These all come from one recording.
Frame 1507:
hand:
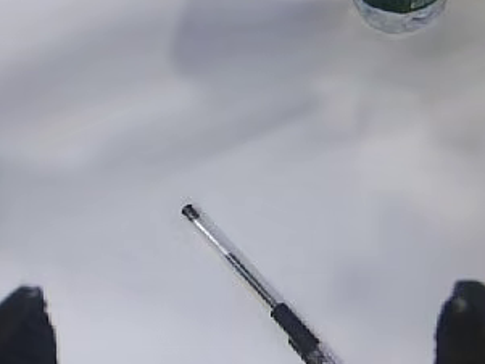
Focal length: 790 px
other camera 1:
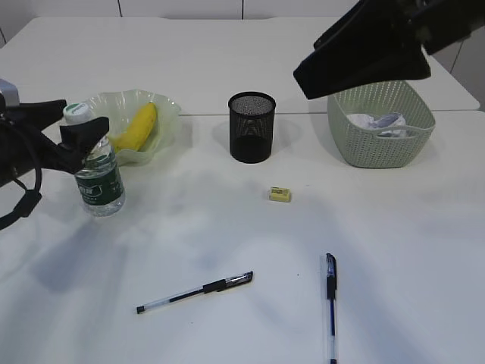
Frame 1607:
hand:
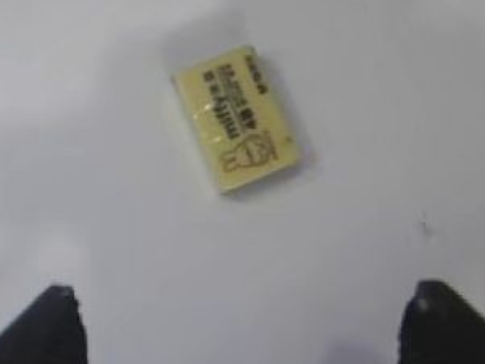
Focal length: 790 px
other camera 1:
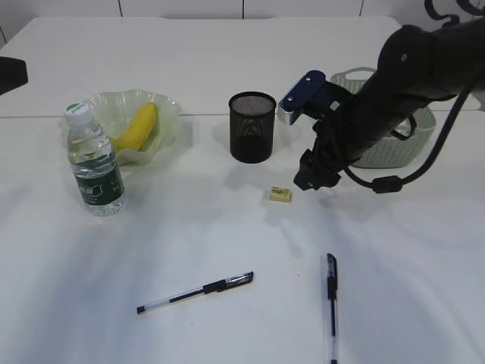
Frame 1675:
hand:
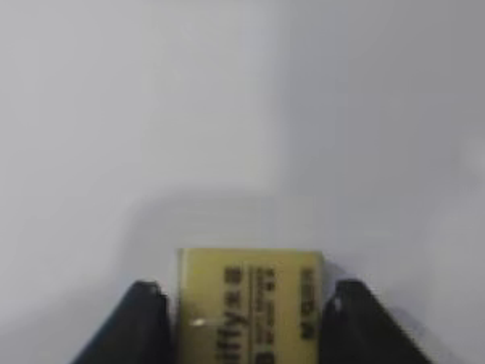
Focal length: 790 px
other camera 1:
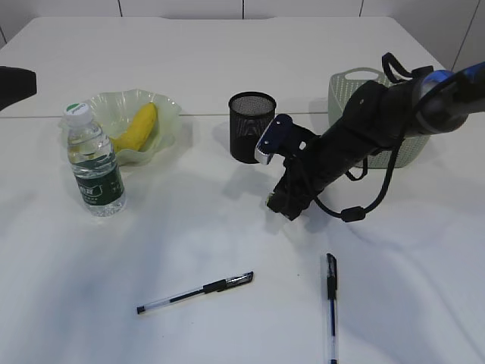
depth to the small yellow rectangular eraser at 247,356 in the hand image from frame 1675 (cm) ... 10.9
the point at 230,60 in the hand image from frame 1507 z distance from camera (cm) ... 53.0
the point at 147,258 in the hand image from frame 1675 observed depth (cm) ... 12.7
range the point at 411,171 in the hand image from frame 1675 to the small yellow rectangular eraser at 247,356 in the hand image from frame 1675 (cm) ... 4.3
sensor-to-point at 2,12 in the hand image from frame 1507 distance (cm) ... 57.7
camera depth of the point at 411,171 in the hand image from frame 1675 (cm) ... 13.1
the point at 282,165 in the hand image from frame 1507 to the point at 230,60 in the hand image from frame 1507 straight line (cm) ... 8.8
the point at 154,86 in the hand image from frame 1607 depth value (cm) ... 20.3
